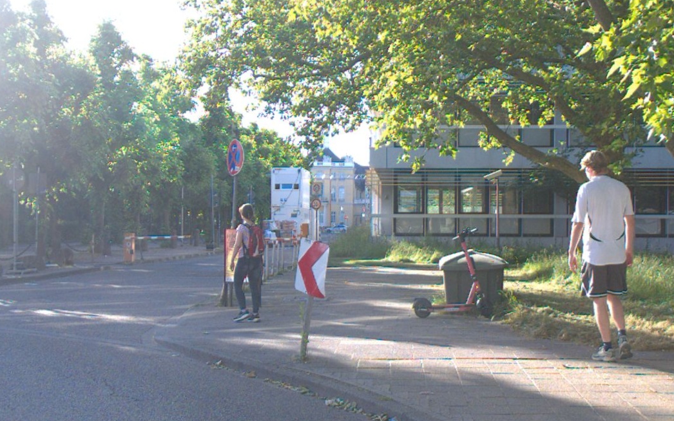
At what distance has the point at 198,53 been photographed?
27131 mm

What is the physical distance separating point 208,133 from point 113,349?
62.4 metres

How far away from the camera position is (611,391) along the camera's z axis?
8265 mm

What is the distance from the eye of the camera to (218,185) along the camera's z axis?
6696 cm

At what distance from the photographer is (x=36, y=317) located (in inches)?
645

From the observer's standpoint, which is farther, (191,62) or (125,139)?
(125,139)

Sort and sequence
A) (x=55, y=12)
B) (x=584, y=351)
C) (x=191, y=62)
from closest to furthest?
(x=584, y=351) < (x=191, y=62) < (x=55, y=12)

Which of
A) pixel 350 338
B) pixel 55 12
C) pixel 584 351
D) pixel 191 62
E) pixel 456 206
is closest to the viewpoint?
pixel 584 351

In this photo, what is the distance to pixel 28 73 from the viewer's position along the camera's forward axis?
33730mm

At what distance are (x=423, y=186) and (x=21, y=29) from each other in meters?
19.1

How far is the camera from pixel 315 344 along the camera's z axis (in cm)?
1145

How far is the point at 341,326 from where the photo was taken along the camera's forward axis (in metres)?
13.9

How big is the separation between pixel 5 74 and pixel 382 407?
87.1ft

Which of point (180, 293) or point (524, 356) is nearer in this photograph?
point (524, 356)

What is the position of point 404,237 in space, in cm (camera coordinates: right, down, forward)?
(289, 112, 4494)

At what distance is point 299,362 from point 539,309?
499 centimetres

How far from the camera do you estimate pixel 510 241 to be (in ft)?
146

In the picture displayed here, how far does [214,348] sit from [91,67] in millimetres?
31219

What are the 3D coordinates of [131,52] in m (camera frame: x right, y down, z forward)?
(-9.29, -6.83, 47.07)

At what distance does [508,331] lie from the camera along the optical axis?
42.4 ft

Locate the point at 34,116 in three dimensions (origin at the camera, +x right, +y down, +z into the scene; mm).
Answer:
(-9959, -2963, 34255)

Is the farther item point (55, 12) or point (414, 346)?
point (55, 12)

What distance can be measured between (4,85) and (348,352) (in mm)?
23930
